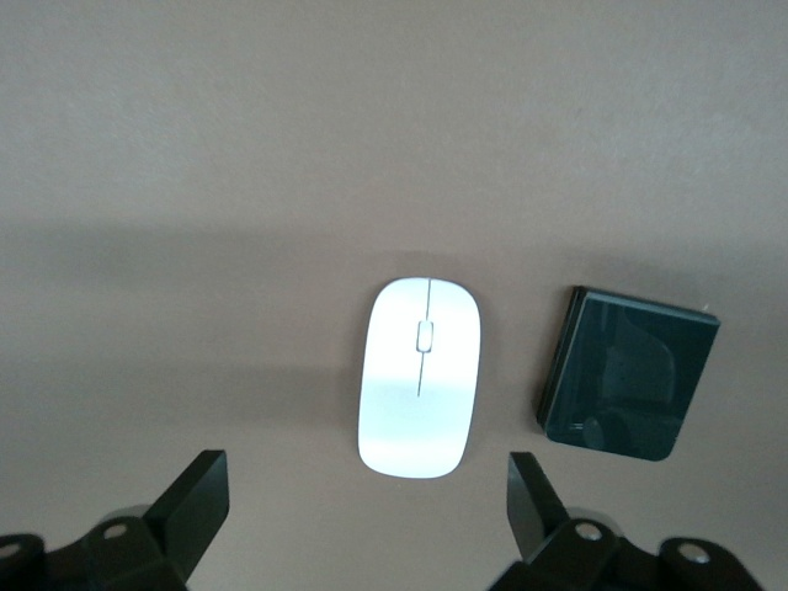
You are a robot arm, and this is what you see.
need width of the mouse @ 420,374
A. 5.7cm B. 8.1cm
A
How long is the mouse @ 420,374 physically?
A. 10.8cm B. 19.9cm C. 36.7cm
A
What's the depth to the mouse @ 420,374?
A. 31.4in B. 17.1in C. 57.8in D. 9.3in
D
